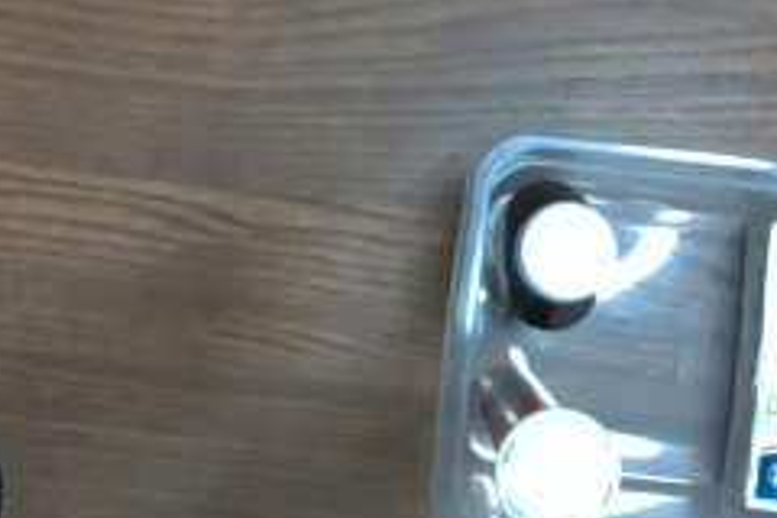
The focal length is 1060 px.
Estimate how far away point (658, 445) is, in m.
0.428
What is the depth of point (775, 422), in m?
0.394
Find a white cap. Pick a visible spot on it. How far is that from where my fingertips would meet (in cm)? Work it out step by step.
Where the fingertips would meet: pixel (487, 488), depth ≈ 9.5 cm
White cap: pixel (568, 247), depth ≈ 31.8 cm
Ahead = object depth - fingertip depth = 31.8 - 9.5 = 22.3 cm
Right of the fingertips ≈ 2.2 cm
Down from the fingertips ≈ 0.6 cm
Distance = √(ahead² + right² + down²) = √(22.3² + 2.2² + 0.6²) = 22.4 cm
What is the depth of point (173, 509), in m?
0.406
